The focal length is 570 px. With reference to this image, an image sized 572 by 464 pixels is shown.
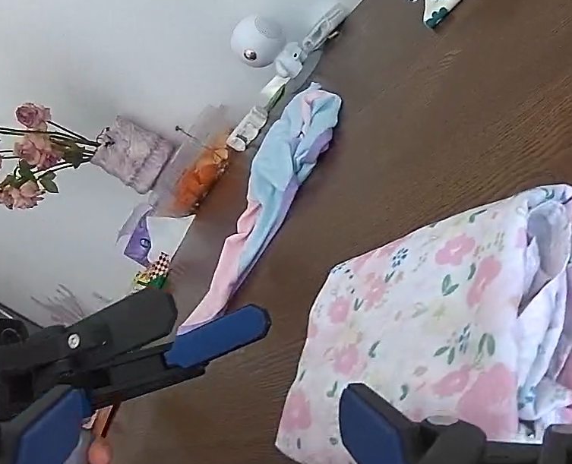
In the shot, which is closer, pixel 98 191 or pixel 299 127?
pixel 299 127

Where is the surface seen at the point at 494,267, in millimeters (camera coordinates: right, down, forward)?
(68, 11, 176)

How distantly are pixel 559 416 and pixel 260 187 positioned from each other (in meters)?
0.50

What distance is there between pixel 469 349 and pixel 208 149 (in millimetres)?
943

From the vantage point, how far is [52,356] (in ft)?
0.68

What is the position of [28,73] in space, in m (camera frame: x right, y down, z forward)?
(-0.600, -0.386, 1.212)

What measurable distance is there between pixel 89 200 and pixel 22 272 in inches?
44.84

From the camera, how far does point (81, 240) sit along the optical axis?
1971 millimetres

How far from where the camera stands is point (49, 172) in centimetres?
121.7

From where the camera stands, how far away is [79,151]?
3.927ft

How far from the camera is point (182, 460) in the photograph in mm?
452

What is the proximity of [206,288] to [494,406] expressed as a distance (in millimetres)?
586

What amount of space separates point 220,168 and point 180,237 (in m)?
0.16

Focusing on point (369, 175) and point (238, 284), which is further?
point (238, 284)

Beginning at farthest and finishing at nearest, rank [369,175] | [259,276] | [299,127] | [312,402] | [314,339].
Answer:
[299,127], [259,276], [369,175], [314,339], [312,402]

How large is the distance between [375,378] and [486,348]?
0.185ft

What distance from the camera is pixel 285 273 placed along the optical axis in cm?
48.7

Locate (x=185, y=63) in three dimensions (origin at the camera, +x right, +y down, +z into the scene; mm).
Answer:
(-187, -327, 1051)

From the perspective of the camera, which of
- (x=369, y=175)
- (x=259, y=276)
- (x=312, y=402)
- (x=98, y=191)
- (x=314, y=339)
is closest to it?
(x=312, y=402)

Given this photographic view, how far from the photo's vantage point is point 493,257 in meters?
0.18

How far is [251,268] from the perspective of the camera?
57.8cm

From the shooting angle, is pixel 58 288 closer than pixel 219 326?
No

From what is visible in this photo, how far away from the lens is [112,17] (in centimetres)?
99.6
